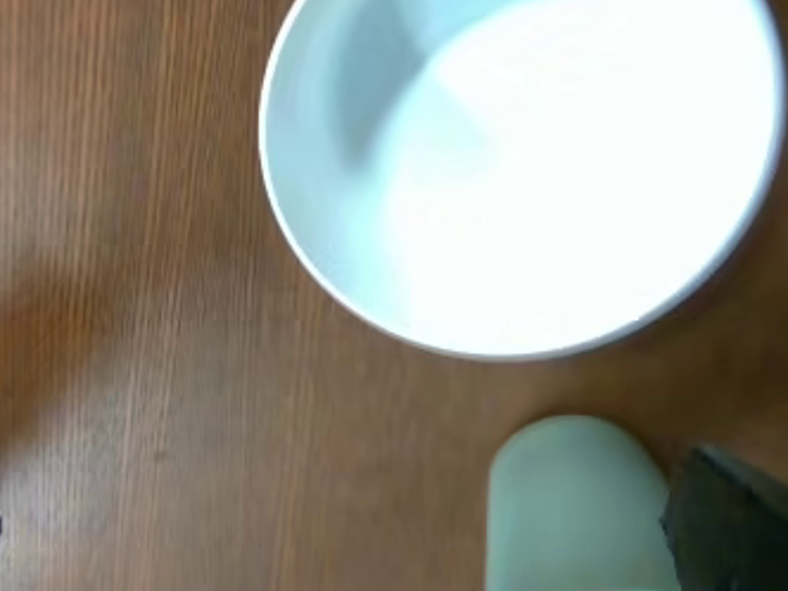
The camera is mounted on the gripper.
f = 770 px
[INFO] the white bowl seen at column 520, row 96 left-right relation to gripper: right
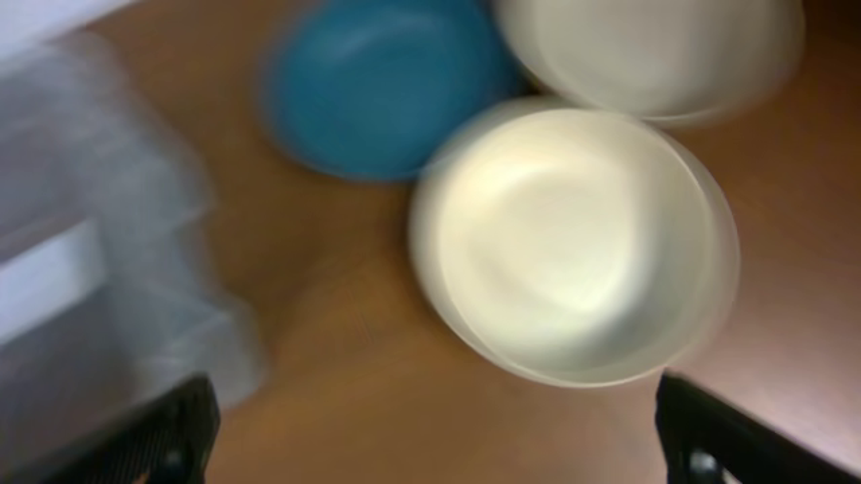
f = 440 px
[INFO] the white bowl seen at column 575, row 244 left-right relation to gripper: right
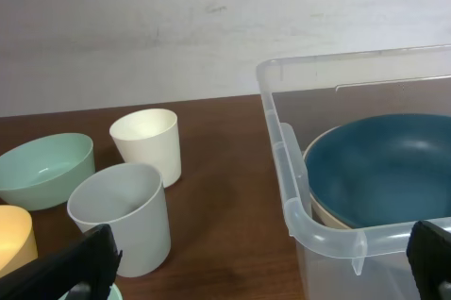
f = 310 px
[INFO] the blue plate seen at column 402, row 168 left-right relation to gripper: right
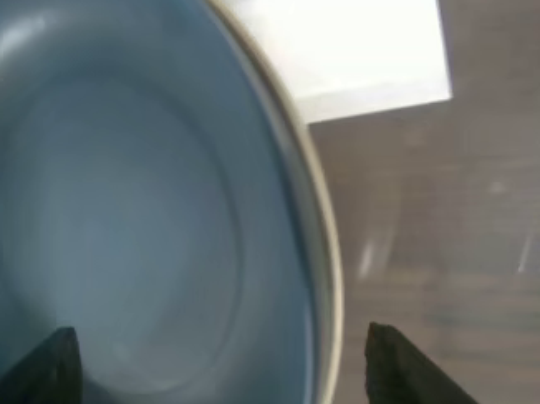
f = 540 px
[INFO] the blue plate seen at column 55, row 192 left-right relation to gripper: left
